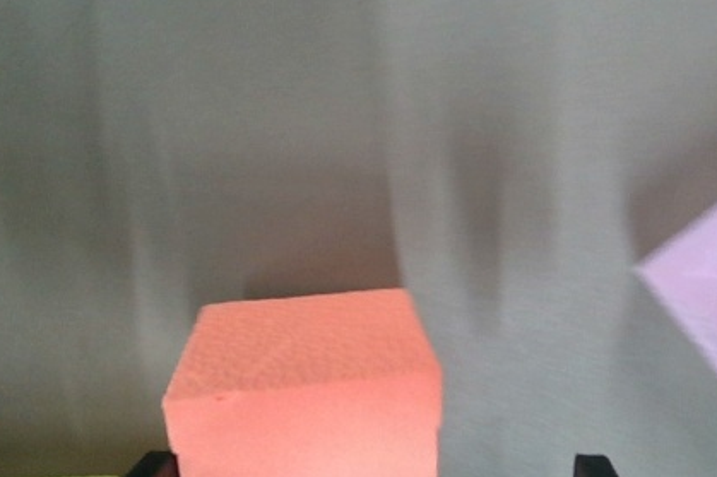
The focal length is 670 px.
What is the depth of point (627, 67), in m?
0.186
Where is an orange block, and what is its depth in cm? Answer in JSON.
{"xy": [302, 404], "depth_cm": 13.8}
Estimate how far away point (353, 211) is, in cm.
19.3
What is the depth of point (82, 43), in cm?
17.8
